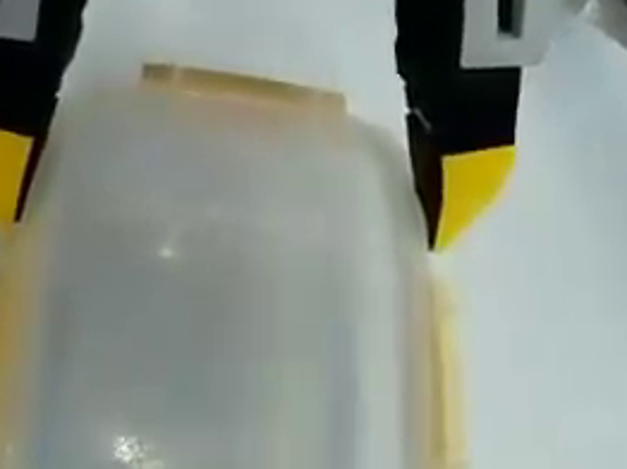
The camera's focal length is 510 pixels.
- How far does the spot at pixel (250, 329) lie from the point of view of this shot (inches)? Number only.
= 7.3
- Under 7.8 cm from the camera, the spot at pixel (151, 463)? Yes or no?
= No.
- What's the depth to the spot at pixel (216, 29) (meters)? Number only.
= 0.277
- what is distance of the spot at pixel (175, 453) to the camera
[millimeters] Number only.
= 155
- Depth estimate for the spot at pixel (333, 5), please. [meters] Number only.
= 0.328
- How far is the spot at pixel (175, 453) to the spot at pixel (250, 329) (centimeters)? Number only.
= 5.4
